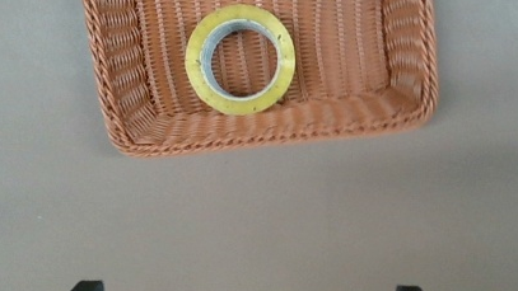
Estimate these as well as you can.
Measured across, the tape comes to 11 cm.
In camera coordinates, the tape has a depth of 50 cm.
